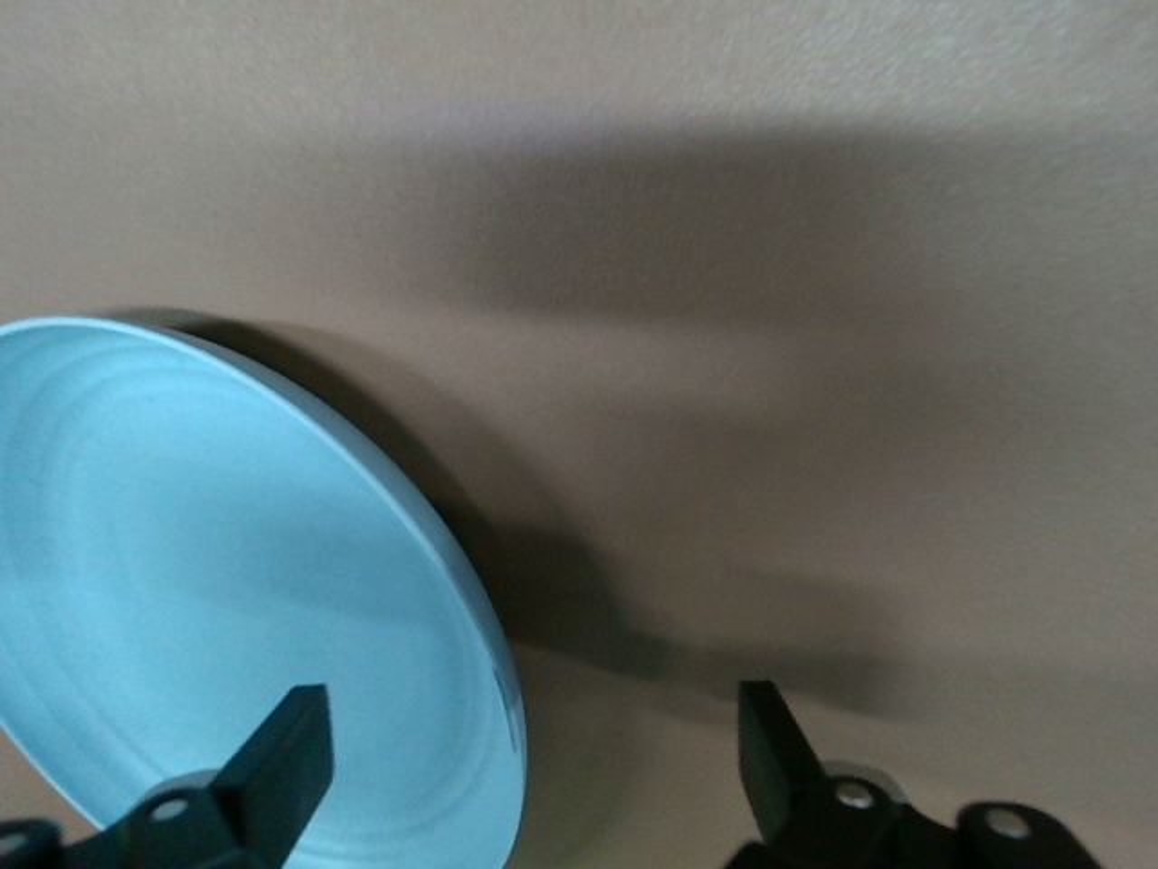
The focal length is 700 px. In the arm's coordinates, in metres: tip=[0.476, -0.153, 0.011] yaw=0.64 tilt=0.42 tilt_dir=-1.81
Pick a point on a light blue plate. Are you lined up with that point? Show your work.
Light blue plate: at (214, 551)
Where the gripper would land: (562, 646)
Offset right in the picture ≈ -0.107 m
Offset up in the picture ≈ 0.011 m
Picture right, in the arm's axes = (cos(yaw), sin(yaw)) = (cos(0.64), sin(0.64)) = (0.802, 0.597)
Picture up, in the arm's axes = (-sin(yaw), cos(yaw)) = (-0.597, 0.802)
Move = offset right × picture right + offset up × picture up = -0.107 × (0.802, 0.597) + 0.011 × (-0.597, 0.802) = (-0.092, -0.055) m
New position = tip + move = (0.476, -0.153) + (-0.092, -0.055) = (0.384, -0.208) m
Distance to move = √((-0.092)² + (-0.055)²) = 0.107 m
Lined up (within 0.02 m)? 0.107 ≥ 0.02, so no
